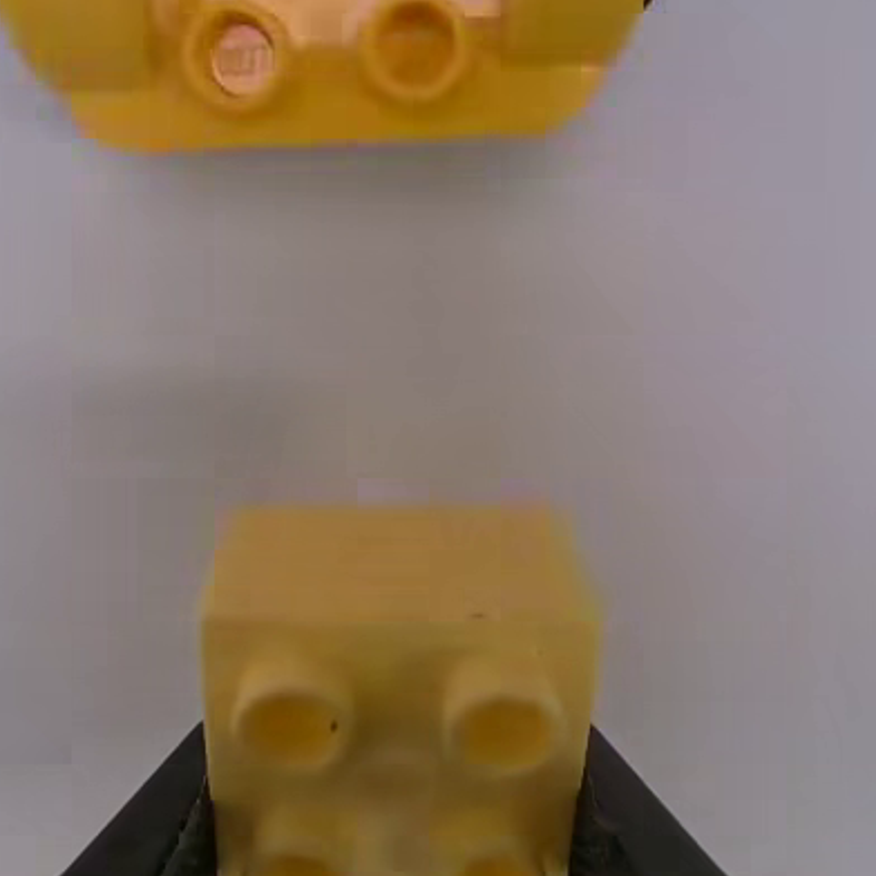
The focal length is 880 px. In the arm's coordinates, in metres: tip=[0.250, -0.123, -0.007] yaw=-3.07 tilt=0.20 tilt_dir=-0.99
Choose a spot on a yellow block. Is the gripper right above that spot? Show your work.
Yellow block: at (398, 577)
Going straight down, the gripper lands at: (381, 767)
Offset right in the picture: about 0.003 m
Offset up in the picture: about 0.025 m
Picture right, in the arm's axes = (cos(yaw), sin(yaw)) = (cos(-3.07), sin(-3.07)) = (-0.997, -0.072)
Picture up, in the arm's axes = (-sin(yaw), cos(yaw)) = (0.072, -0.997)
Move = offset right * picture right + offset up * picture up = 0.003 * (-0.997, -0.072) + 0.025 * (0.072, -0.997) = (-0.001, -0.025) m
Target = tip + move = (0.250, -0.123) + (-0.001, -0.025) = (0.249, -0.148) m
Distance to move = sqrt((-0.001)^2 + (-0.025)^2) = 0.025 m
Lined up (within 0.02 m)? 0.025 >= 0.02, so no
